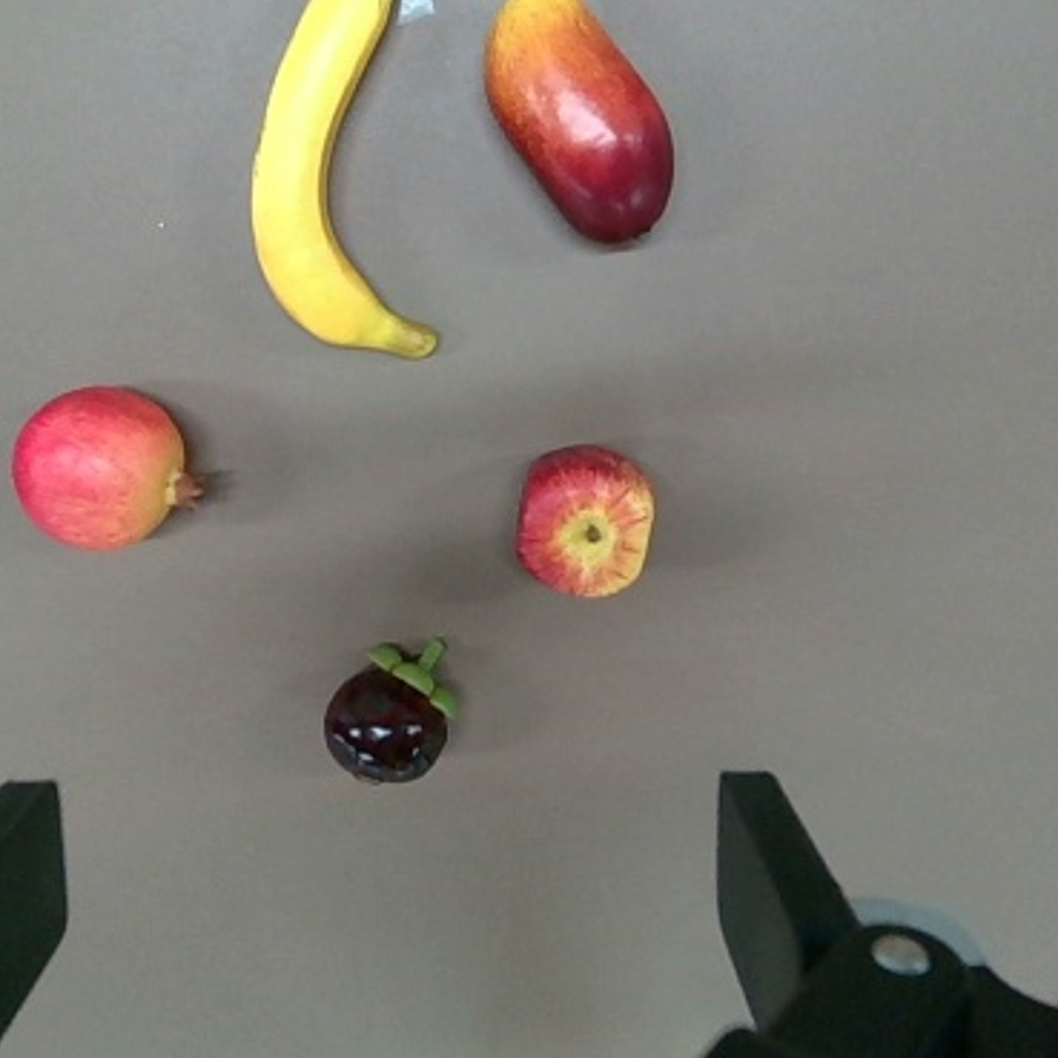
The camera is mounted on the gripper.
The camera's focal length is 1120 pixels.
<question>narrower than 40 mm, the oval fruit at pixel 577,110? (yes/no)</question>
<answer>no</answer>
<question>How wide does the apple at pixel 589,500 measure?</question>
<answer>roughly 60 mm</answer>
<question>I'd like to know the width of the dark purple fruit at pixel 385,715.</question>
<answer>roughly 64 mm</answer>
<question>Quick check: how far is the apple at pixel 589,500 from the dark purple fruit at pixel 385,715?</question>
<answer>roughly 149 mm</answer>
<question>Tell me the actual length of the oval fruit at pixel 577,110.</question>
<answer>roughly 115 mm</answer>
